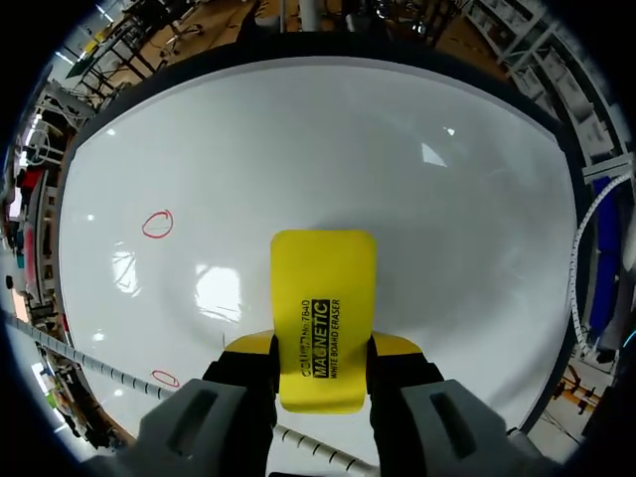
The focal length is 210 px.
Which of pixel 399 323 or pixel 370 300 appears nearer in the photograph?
pixel 370 300

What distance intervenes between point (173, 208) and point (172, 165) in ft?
0.131

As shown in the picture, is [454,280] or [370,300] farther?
[454,280]

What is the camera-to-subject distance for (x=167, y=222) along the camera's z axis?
13.6cm

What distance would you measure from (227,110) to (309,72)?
3.08 inches

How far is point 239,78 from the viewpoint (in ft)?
0.454

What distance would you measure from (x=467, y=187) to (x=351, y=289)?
12.4 cm

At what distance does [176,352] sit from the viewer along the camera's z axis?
0.435 ft

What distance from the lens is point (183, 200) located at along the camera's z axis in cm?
13.6

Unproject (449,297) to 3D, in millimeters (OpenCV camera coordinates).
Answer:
(92, 39, 128)

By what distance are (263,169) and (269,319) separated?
0.102m

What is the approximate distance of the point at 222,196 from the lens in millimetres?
135

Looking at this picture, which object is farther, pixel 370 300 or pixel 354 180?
pixel 354 180

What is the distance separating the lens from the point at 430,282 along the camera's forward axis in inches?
5.09

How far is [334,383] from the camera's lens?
8.8 centimetres

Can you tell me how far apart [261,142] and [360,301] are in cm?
12.5

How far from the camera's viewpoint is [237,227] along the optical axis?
13.4cm

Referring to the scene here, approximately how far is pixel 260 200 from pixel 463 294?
162 mm

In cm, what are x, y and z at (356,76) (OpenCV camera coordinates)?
(2.8, -14.3, 13.5)

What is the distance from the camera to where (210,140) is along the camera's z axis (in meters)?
0.137

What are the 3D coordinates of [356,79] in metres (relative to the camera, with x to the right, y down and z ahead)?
(0.028, -0.137, 0.135)
